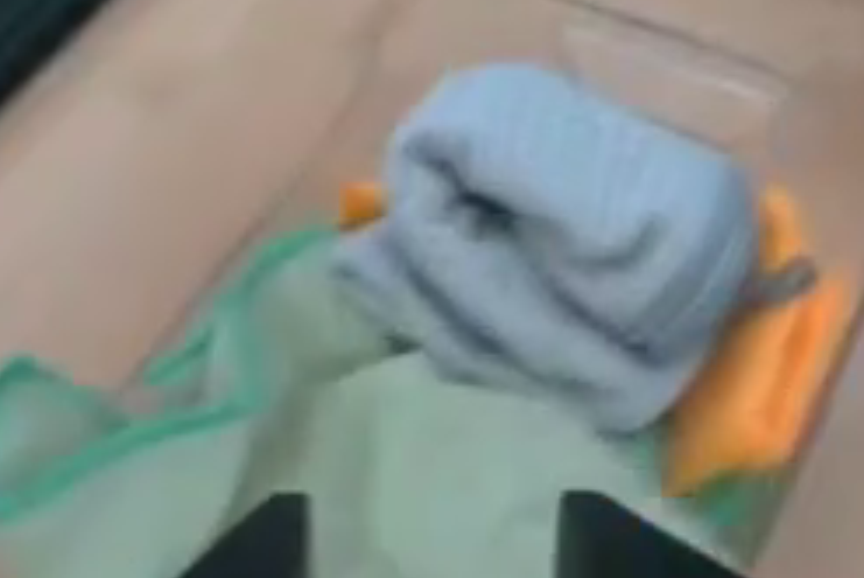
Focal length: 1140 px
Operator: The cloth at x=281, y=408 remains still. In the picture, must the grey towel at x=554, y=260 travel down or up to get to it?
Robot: Down
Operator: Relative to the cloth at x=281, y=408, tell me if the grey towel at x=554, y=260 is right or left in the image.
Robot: Right
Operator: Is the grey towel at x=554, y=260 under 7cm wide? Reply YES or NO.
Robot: NO
